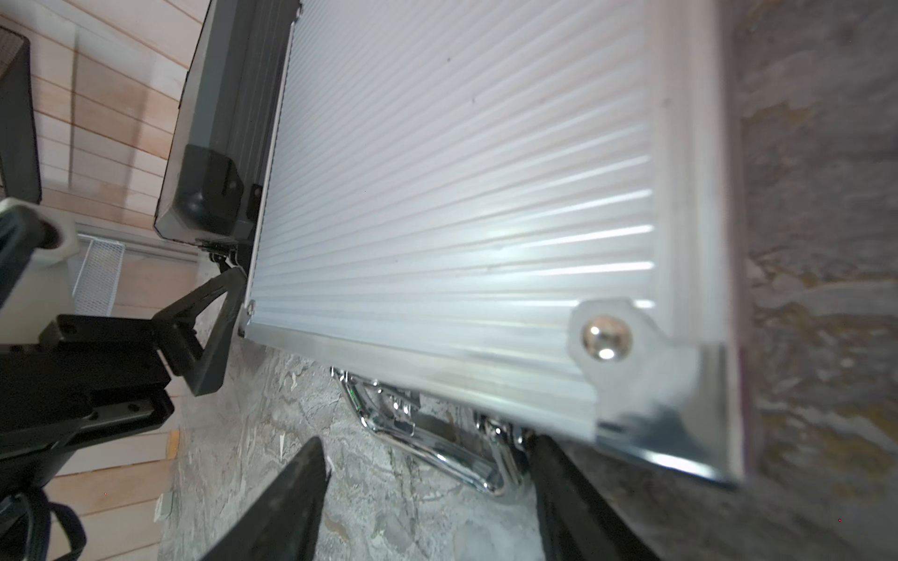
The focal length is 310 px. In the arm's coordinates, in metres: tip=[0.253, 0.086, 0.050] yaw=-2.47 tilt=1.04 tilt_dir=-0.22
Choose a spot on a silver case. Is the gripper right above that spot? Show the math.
Silver case: at (461, 195)
Going straight down, the gripper lands at: (503, 440)
Offset right in the picture ≈ 0.029 m, after correcting for the viewing angle (in raw pixels, the point is left of the landing spot)
Offset up in the picture ≈ 0.064 m
Picture right, in the arm's axes = (cos(yaw), sin(yaw)) = (cos(-2.47), sin(-2.47)) = (-0.783, -0.622)
Picture up, in the arm's axes = (-sin(yaw), cos(yaw)) = (0.622, -0.783)
Move = offset right × picture right + offset up × picture up = 0.029 × (-0.783, -0.622) + 0.064 × (0.622, -0.783) = (0.017, -0.068) m
New position = tip + move = (0.253, 0.086) + (0.017, -0.068) = (0.270, 0.018) m
Length of the move = √(0.017² + (-0.068)²) = 0.070 m
Lined up (within 0.02 m)? 0.070 ≥ 0.02, so no
